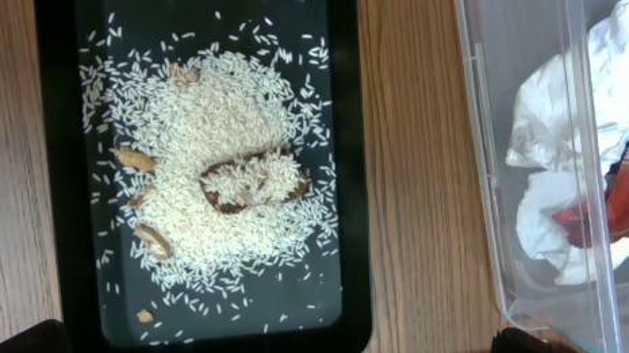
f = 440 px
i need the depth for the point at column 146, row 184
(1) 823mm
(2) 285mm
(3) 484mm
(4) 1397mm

2

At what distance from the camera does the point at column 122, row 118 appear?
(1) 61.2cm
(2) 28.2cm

2

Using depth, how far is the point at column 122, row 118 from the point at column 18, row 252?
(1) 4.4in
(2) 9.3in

1

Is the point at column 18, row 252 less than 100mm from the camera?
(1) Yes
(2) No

2

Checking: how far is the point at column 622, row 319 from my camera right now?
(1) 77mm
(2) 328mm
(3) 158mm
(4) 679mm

2

